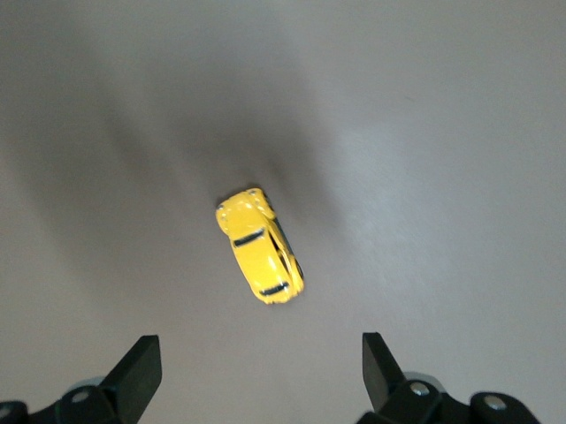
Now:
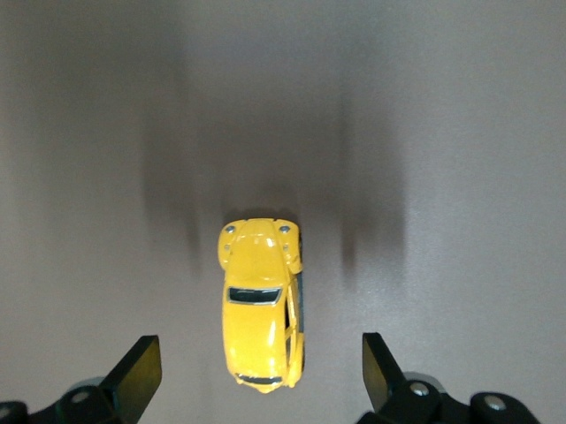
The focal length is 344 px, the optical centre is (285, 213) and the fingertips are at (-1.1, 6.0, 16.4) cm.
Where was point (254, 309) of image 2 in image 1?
[252, 244]
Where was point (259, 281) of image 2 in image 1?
[249, 229]
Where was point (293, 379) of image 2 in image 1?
[297, 283]
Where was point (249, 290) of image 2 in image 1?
[245, 236]
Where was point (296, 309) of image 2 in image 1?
[281, 240]
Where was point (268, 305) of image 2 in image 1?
[259, 238]
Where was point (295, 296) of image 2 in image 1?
[277, 232]
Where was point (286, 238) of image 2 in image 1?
[255, 197]
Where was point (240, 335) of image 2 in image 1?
[250, 263]
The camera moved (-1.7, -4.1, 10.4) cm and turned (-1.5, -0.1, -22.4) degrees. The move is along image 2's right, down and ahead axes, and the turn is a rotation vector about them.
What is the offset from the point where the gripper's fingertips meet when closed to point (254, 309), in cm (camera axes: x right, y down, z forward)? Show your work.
Match in image 1: (252, 244)
Lens distortion: small
Without the rotation = (252, 244) rotated by (1.5, 0.1, 22.4) degrees = (245, 220)
Disparity in y = 220 - 309 = -89 px
Pixels from centre = 220 - 213 = 7 px
Depth = (focal length × move down - pixels from centre × move ahead) / disparity = (344 × (-4.1) - 7 × 10.4) / (-89) = (-1410.4 - 72.8) / (-89) = -1483.2 / (-89) = 16.7 cm
Right of the camera = (x - centre x) × depth / focal length = (254 - 285) × 16.7 / 344 = -1.5 cm
Down from the camera = (y - centre y) × depth / focal length = (309 - 213) × 16.7 / 344 = 4.7 cm
Offset = (right, down, depth) - fingertips = (-1.5, 4.7, 16.7) - (-1.1, 6.0, 16.4) = (-0.4, -1.3, 0.3) cm
Between the fingers? maybe
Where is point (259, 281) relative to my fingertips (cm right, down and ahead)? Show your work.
Match in image 1: (249, 229)
Lens distortion: small
Without the rotation = (249, 229) rotated by (1.5, 0.1, 22.4) degrees = (248, 205)
Disparity in y = 205 - 281 = -76 px
Pixels from centre = 205 - 213 = -8 px
Depth = (focal length × move down - pixels from centre × move ahead) / disparity = (344 × (-4.1) - (-8) × 10.4) / (-76) = (-1410.4 - (-83.2)) / (-76) = -1327.2 / (-76) = 17.5 cm
Right of the camera = (x - centre x) × depth / focal length = (259 - 285) × 17.5 / 344 = -1.3 cm
Down from the camera = (y - centre y) × depth / focal length = (281 - 213) × 17.5 / 344 = 3.5 cm
Offset = (right, down, depth) - fingertips = (-1.3, 3.5, 17.5) - (-1.1, 6.0, 16.4) = (-0.2, -2.5, 1.1) cm
Between the fingers? no
